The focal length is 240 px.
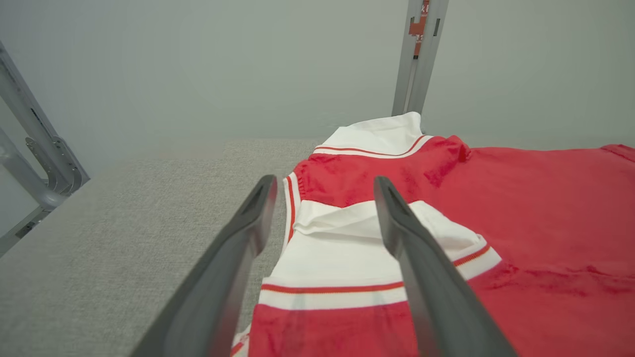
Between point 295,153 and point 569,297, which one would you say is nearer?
point 569,297

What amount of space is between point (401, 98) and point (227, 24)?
449 mm

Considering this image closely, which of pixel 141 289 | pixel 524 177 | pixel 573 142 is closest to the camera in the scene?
pixel 141 289

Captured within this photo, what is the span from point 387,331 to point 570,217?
21.0 cm

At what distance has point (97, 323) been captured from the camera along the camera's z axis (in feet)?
0.513

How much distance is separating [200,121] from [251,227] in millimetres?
678

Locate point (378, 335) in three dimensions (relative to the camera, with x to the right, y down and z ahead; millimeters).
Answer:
(35, 97, 138)

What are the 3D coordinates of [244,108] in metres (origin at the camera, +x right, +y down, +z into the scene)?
(-0.194, -0.165, 0.643)

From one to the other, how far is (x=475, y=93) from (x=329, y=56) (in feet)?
1.238

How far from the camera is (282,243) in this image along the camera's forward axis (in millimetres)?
202

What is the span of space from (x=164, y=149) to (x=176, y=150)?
0.078ft

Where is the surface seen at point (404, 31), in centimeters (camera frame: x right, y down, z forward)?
(19.3, -31.0, 53.6)

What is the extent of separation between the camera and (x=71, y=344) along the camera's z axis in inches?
5.74

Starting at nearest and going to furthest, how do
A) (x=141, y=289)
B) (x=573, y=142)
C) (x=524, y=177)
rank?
(x=141, y=289), (x=524, y=177), (x=573, y=142)

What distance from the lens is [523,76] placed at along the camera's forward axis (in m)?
0.573

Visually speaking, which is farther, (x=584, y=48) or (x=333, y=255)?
(x=584, y=48)

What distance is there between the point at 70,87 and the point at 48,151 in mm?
255

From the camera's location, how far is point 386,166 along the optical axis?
27.3 centimetres

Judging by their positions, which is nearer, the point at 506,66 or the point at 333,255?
the point at 333,255

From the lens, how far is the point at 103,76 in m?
0.593

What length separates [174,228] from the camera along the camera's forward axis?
221mm

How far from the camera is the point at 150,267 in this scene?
190 millimetres

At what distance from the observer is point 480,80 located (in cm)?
58.3
